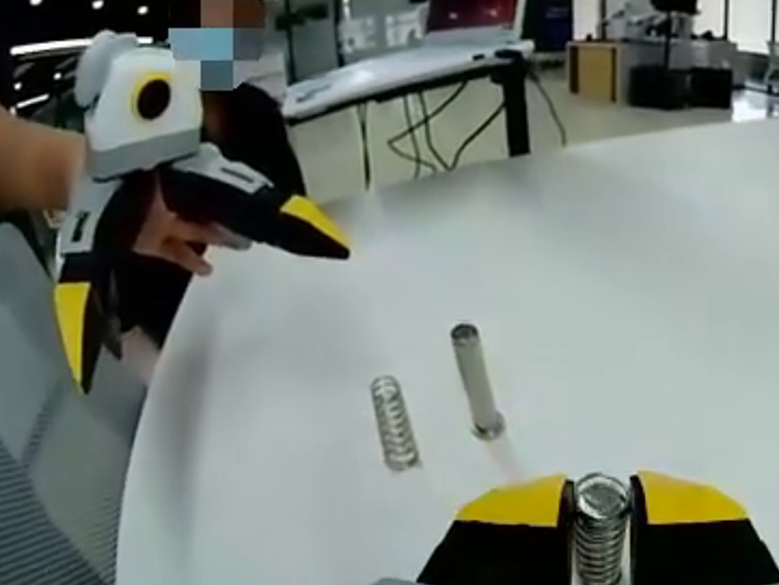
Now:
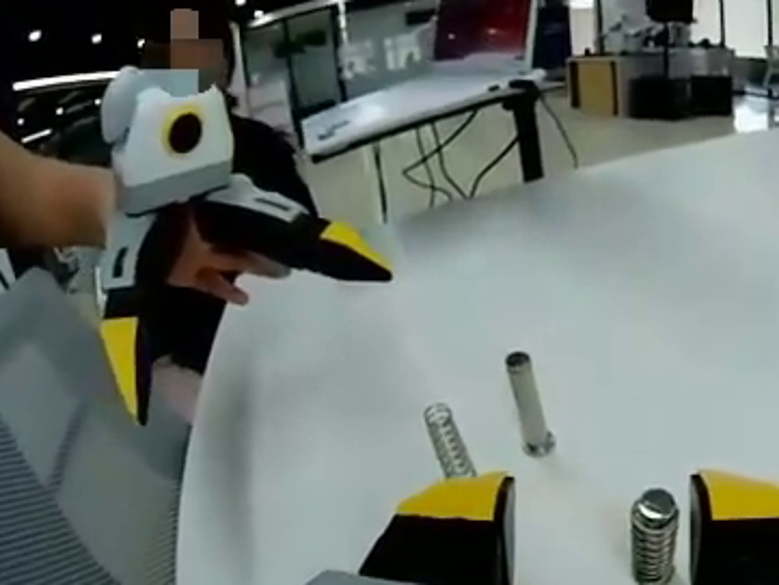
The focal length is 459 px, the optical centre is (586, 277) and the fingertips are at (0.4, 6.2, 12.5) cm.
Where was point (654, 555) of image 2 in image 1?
[602, 557]
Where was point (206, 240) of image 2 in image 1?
[171, 209]
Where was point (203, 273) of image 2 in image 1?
[170, 242]
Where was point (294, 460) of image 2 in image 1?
[242, 430]
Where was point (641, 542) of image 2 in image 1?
[583, 541]
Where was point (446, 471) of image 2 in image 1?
[386, 450]
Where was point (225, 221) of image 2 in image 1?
[189, 190]
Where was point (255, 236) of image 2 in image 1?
[218, 207]
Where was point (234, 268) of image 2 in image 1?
[198, 238]
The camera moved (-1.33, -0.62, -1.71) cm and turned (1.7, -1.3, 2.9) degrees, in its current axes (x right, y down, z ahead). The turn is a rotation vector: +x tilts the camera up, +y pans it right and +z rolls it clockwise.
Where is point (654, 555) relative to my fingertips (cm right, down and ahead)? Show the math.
Match in image 1: (602, 557)
Lens distortion: too large to triangulate
Estimated depth ≈ 13.5 cm
Right of the camera ≈ 2.4 cm
Down from the camera ≈ 9.6 cm
From the fingertips = (right, down, depth) - fingertips = (2.4, 9.6, 13.5) - (0.4, 6.2, 12.5) = (2.0, 3.4, 1.0) cm
Would closing now pinch that exact spot? no
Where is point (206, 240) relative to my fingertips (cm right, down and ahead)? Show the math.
Match in image 1: (171, 209)
Lens distortion: too large to triangulate
Estimated depth ≈ 20.0 cm
Right of the camera ≈ -22.3 cm
Down from the camera ≈ -2.1 cm
From the fingertips = (right, down, depth) - fingertips = (-22.3, -2.1, 20.0) - (0.4, 6.2, 12.5) = (-22.7, -8.3, 7.5) cm
Would closing now pinch that exact spot? no
